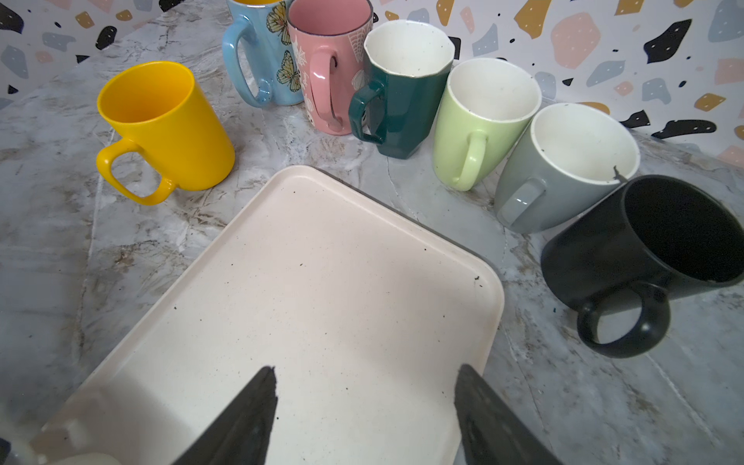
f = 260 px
Cropping away the lower part of the picture bit by bit, which of the black mug at x=613, y=252 or the handle at x=125, y=146 is the last to remain?
the handle
Between saying the black mug at x=613, y=252 is on the photo's right and saying it is on the photo's left, which is the mistake, the second or the first?
the second
Which direction, right or left, must x grow across the image so that the black mug at x=613, y=252 gets a larger x than the handle at x=125, y=146?
right
